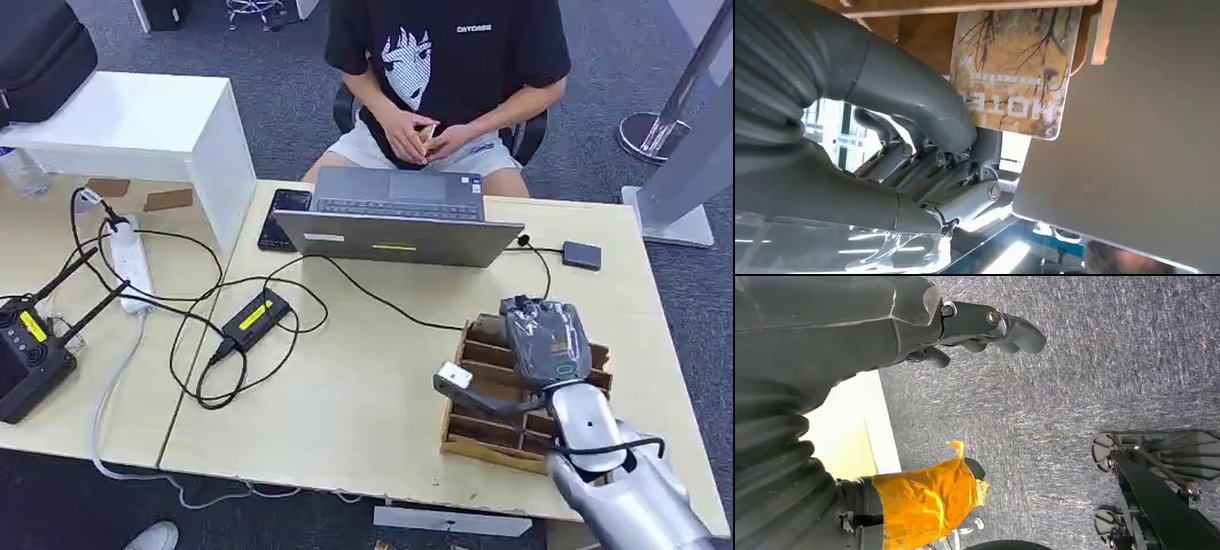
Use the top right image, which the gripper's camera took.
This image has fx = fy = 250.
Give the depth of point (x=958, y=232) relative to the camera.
457.7 cm.

